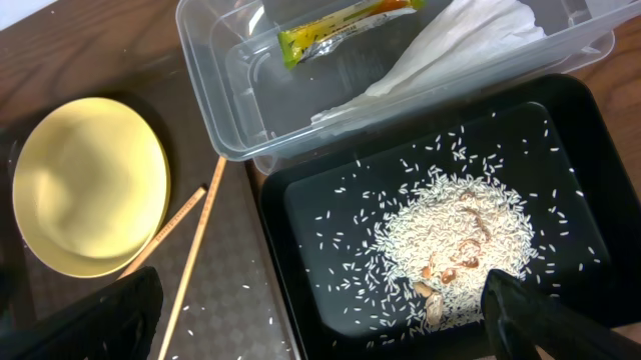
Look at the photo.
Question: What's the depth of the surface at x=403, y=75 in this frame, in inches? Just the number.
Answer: 11.0

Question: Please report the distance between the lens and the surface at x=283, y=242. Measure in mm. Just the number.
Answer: 302

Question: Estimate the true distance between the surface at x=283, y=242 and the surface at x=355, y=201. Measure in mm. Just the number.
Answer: 76

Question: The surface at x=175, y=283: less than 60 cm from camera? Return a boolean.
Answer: true

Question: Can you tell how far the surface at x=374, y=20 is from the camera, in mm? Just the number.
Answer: 272

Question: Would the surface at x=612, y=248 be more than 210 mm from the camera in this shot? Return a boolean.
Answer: true

